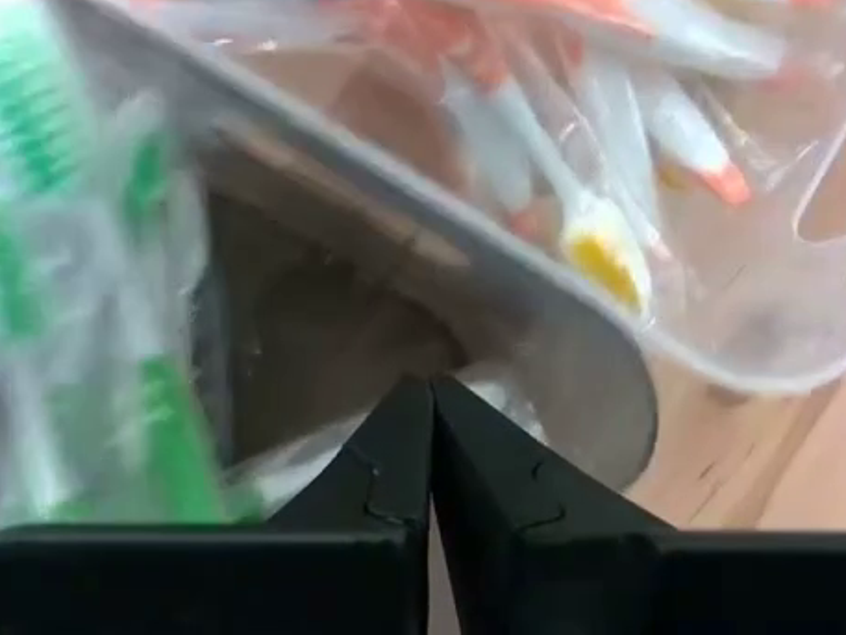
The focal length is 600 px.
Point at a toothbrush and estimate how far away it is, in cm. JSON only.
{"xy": [685, 137], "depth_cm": 18.4}
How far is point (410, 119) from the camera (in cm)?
17.9
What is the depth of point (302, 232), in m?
0.177
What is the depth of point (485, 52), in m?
0.176
